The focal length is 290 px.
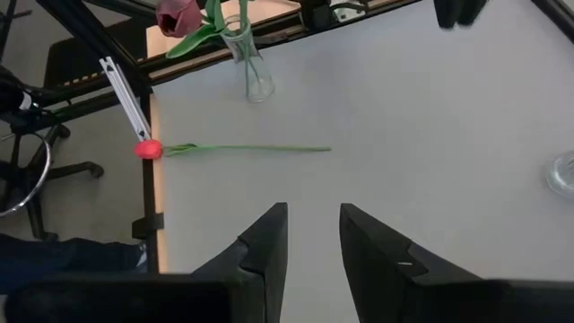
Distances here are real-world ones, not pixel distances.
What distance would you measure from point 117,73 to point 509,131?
627 mm

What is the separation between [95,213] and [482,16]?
1659 mm

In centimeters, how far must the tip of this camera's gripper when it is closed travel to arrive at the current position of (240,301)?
7.3

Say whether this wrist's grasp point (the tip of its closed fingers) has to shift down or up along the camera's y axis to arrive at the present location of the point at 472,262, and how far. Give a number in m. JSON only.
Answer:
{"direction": "down", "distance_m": 0.107}

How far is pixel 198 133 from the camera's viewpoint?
50.8cm

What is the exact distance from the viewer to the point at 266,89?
513 millimetres

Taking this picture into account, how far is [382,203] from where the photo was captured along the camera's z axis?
0.41 m

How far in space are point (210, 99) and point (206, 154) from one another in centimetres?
11.1

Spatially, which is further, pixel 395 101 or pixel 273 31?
pixel 273 31

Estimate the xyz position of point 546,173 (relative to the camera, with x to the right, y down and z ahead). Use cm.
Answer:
(34.9, 1.4, 38.9)

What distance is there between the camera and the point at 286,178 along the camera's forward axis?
0.45 m

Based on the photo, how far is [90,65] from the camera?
6.190 ft

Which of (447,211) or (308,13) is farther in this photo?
(308,13)

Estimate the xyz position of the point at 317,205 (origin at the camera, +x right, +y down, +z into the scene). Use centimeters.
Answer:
(4.2, 6.1, 42.6)

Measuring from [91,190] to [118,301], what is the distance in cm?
174.8

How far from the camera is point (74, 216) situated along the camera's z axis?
56.37 inches

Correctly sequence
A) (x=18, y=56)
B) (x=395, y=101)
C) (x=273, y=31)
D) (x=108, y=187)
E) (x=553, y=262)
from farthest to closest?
(x=18, y=56)
(x=108, y=187)
(x=273, y=31)
(x=395, y=101)
(x=553, y=262)

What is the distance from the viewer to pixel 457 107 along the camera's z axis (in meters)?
0.45

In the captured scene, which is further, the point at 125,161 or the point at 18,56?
the point at 18,56

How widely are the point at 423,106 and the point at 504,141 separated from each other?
4.79 inches

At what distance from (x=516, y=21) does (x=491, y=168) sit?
0.28 m

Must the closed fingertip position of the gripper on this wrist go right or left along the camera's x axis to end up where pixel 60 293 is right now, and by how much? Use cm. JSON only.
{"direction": "left", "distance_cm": 3.8}

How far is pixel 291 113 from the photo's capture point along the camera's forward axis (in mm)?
492

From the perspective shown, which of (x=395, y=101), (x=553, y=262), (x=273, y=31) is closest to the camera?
(x=553, y=262)

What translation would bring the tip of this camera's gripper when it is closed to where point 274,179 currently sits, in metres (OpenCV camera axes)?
(-0.031, 0.007, 0.343)

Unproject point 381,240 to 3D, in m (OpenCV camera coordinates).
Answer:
(0.024, 0.020, 0.074)

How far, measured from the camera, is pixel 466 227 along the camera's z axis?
15.02 inches
